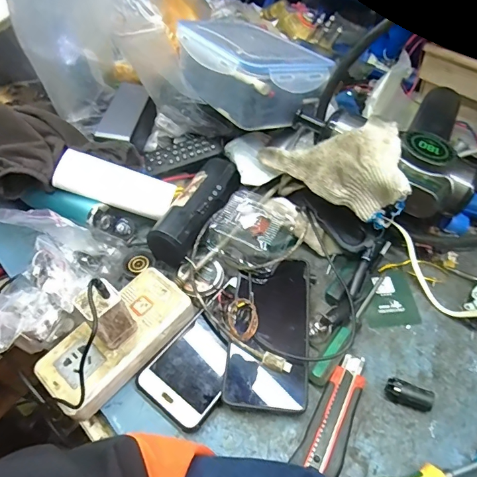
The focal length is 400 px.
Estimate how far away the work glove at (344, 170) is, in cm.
43.2
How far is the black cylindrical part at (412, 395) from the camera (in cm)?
36.2
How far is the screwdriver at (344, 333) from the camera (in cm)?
40.5
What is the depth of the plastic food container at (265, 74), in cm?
50.6
